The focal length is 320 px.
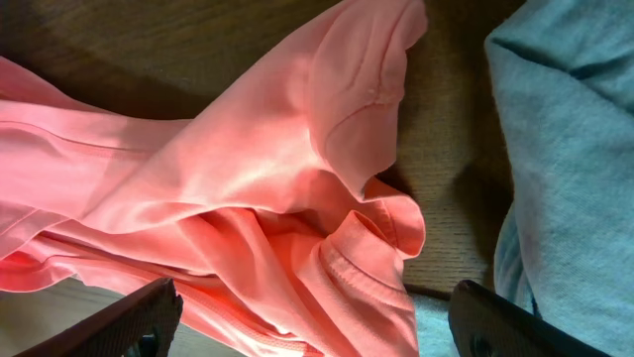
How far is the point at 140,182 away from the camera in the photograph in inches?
6.01

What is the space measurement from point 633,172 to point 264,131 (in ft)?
0.357

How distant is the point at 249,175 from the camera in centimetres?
13.7

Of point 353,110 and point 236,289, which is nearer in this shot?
point 353,110

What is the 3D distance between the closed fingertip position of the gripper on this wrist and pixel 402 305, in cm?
5.3

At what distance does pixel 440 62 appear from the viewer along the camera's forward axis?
0.117 m

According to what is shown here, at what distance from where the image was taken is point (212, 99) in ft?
0.513

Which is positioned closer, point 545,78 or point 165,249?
point 545,78

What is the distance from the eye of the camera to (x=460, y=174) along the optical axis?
12.9 cm

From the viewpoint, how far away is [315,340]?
141 millimetres

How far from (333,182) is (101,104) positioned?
145mm

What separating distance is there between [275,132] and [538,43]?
0.284 ft

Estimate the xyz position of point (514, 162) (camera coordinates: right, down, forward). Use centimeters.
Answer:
(5.9, -0.5, 9.4)

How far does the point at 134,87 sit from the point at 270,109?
0.096 meters

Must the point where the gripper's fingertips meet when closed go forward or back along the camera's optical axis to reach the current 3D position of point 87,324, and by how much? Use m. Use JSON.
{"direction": "back", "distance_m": 0.031}

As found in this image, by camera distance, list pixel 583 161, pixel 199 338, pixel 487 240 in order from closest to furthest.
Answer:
pixel 583 161
pixel 487 240
pixel 199 338

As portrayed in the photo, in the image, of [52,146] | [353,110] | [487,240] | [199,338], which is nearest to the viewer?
[353,110]

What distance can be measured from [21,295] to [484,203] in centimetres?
41.9

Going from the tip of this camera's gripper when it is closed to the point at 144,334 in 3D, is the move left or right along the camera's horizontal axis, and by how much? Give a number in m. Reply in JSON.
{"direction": "left", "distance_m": 0.041}

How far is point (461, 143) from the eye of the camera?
0.125 metres

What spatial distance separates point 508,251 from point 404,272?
54mm

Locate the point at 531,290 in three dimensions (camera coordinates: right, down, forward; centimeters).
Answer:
(6.8, 3.5, 10.0)

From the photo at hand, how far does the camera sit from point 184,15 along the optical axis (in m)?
0.145

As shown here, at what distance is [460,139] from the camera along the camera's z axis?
0.408 ft

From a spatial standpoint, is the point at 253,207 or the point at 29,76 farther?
the point at 29,76

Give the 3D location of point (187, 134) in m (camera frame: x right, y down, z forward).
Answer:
(-0.054, -0.018, 0.136)

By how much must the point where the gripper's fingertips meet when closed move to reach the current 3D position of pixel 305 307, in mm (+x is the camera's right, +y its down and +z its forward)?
(-4, 23, 47)
